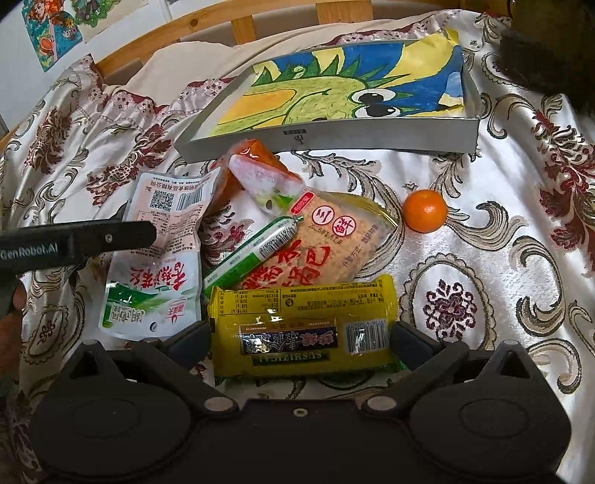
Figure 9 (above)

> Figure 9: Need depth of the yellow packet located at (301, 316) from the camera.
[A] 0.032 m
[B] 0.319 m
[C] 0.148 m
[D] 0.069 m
C
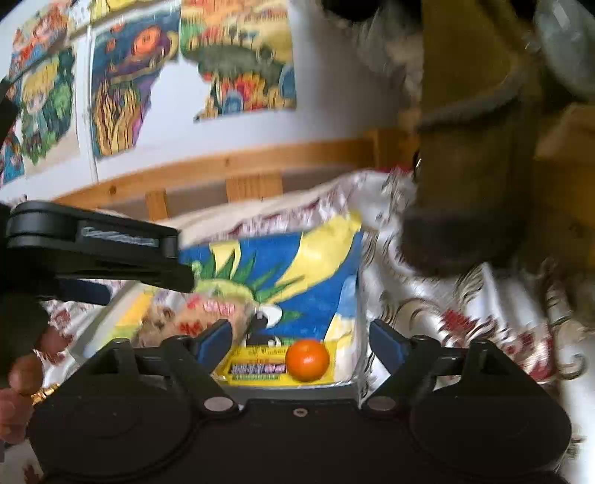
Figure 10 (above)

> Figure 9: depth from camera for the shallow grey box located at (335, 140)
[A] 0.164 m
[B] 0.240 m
B
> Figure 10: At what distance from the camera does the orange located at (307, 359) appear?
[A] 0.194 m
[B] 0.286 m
A
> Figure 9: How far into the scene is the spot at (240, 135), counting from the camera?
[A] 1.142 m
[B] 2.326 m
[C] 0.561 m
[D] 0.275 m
D
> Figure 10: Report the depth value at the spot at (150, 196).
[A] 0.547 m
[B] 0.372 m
A
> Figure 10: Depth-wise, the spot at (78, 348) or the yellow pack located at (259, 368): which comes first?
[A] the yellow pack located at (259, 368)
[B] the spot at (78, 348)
A
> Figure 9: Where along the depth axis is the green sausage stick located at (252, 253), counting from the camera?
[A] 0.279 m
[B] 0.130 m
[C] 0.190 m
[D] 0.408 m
C
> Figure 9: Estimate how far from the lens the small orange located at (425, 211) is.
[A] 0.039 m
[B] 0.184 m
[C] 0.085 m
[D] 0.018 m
B
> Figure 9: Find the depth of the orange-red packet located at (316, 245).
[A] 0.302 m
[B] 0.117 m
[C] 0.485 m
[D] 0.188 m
D
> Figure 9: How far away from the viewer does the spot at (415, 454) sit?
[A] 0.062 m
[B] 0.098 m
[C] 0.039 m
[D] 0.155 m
C
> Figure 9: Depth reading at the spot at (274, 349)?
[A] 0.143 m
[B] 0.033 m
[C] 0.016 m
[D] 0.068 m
A
